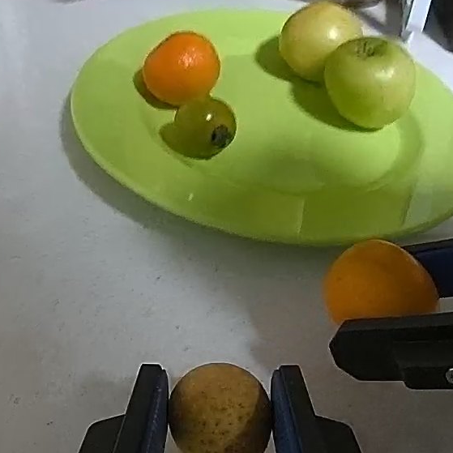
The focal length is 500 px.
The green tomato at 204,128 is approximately 0.029 m in width.
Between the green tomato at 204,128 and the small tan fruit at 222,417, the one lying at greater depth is the green tomato.
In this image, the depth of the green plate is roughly 0.226 m.
